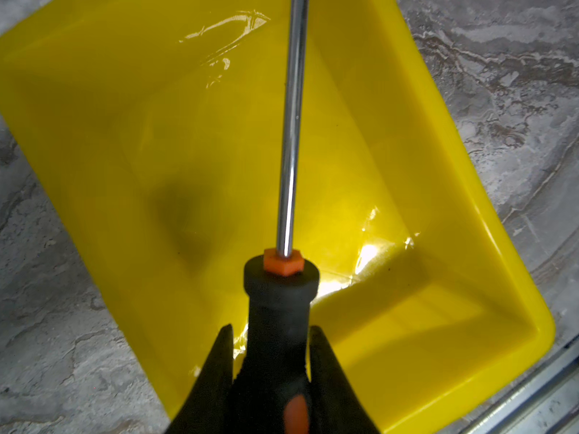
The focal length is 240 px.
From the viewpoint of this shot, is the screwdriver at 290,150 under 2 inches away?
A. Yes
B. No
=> B
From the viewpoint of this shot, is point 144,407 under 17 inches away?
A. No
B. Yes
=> B
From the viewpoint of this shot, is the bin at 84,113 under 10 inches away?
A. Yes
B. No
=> A
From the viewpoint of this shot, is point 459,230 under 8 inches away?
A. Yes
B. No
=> A
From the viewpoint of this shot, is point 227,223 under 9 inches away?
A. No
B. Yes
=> B
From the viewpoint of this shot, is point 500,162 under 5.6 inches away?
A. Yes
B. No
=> B
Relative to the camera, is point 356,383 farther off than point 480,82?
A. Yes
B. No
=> B
